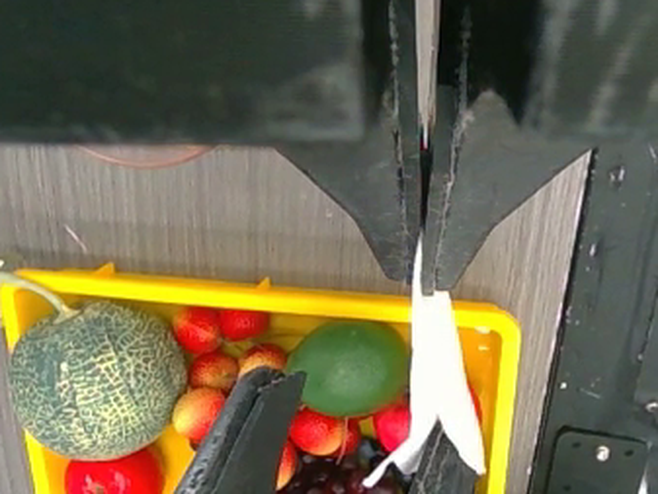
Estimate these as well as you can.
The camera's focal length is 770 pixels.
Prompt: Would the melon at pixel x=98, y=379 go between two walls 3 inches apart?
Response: nope

